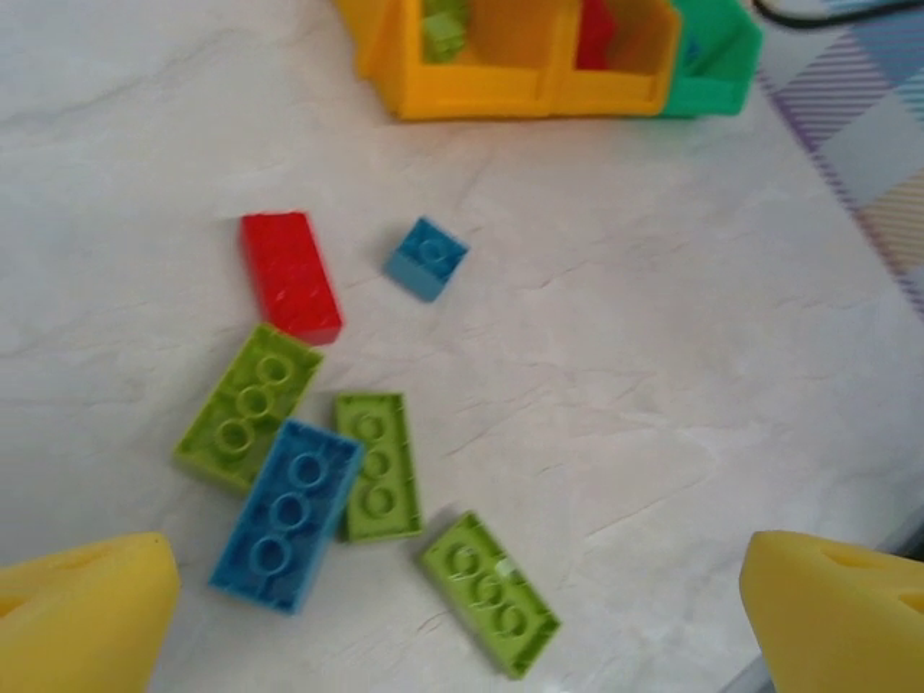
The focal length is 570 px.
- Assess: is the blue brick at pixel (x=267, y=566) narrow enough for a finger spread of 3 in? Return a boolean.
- True
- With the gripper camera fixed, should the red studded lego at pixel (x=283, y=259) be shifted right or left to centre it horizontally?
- Right.
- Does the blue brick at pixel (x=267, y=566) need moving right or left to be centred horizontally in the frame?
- Right.
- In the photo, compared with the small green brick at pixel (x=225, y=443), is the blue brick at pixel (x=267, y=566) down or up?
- Down.
